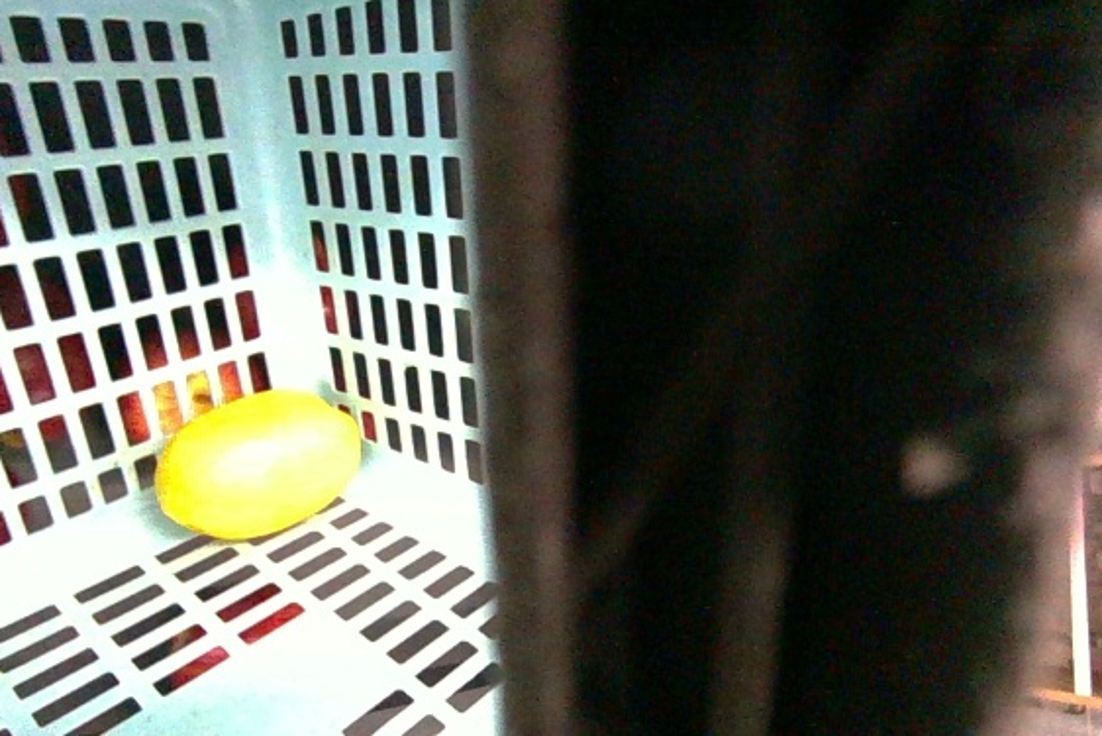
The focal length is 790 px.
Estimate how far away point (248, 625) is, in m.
0.277
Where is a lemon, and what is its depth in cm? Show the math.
Location: (259, 466)
Endpoints: (155, 491), (363, 439)
Size in the image = √((363 - 155)² + (491 - 439)²) = 214 px
Actual size ≈ 8.4 cm
Depth = focal length × actual size / size in the image = 790 × 8.4 / 214 = 31.0 cm
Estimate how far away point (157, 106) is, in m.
0.285
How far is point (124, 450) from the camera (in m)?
0.310
